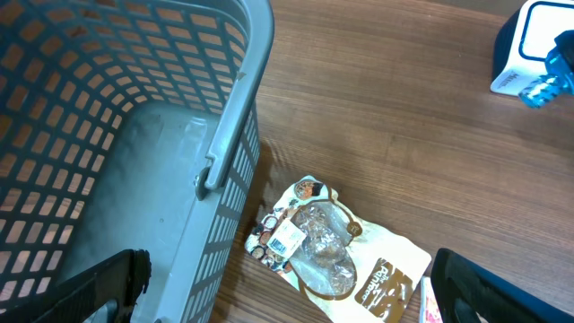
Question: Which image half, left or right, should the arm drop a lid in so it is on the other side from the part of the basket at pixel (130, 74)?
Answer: Right.

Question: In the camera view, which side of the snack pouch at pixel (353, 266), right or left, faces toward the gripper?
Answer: Left.

